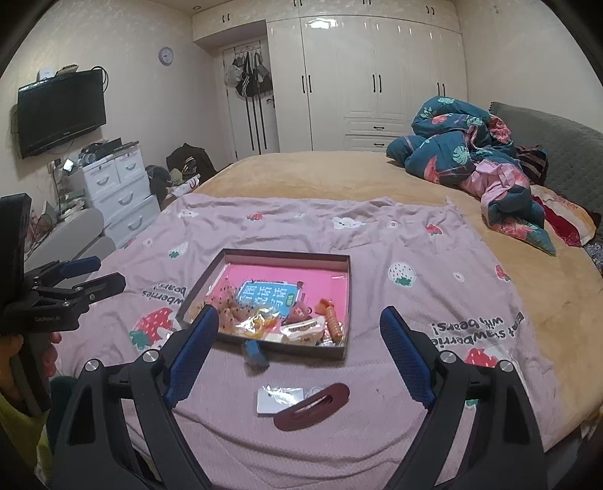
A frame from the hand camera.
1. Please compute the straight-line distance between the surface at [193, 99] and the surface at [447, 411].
roughly 323.7 centimeters
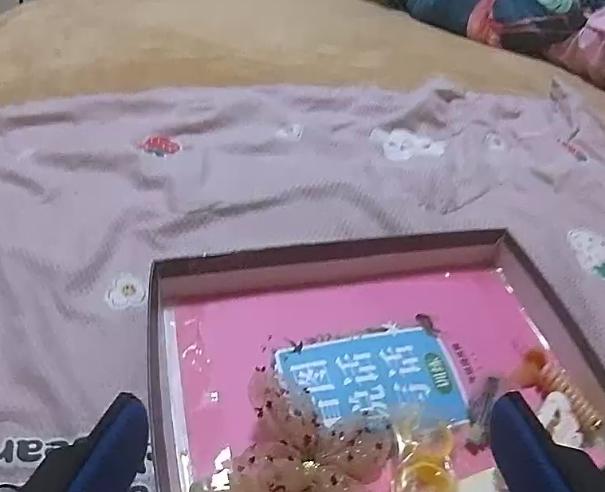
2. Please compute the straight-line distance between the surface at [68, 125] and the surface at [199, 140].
roughly 17.7 centimeters
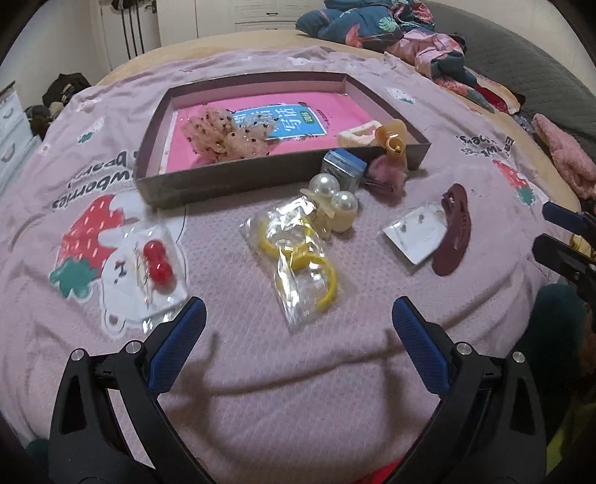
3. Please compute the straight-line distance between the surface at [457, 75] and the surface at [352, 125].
roughly 84.1 centimeters
